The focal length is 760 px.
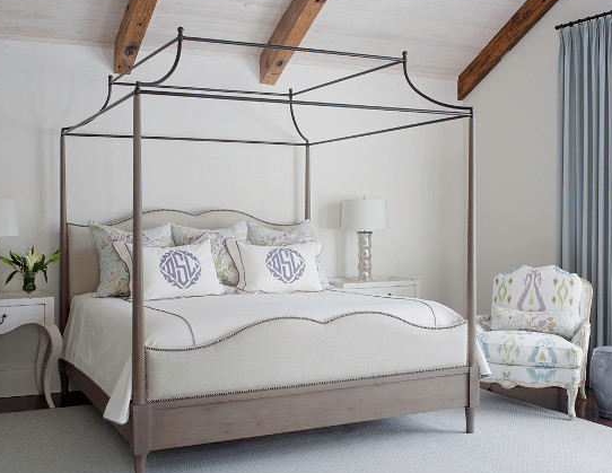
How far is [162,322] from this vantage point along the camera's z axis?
340cm

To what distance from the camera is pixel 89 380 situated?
399 centimetres

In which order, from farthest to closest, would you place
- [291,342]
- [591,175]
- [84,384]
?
[591,175] > [84,384] > [291,342]

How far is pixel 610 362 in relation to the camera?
4248 millimetres

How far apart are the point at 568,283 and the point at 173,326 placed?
2560 millimetres

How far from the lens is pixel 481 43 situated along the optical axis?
583cm

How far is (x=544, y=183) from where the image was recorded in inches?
216

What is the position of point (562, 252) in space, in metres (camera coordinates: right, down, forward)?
(1.72, 0.10, 5.16)

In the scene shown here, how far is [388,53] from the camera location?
18.7ft

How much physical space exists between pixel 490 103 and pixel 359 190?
123 cm

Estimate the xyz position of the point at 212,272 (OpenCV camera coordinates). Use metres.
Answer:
(-0.54, 0.21, 4.44)

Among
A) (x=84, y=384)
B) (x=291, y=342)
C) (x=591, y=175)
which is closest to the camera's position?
(x=291, y=342)

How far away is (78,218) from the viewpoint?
488 centimetres

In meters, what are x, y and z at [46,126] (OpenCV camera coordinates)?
(-1.65, -0.70, 4.79)

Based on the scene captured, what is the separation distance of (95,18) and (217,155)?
1.22 meters

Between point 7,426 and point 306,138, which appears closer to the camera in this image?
point 7,426

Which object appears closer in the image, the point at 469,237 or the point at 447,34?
the point at 469,237

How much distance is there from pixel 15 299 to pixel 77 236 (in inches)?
24.8

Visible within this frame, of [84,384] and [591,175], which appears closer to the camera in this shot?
[84,384]

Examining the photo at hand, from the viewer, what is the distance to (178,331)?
131 inches

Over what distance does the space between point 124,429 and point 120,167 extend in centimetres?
217

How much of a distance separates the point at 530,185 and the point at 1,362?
381 cm

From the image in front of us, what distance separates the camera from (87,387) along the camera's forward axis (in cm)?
405
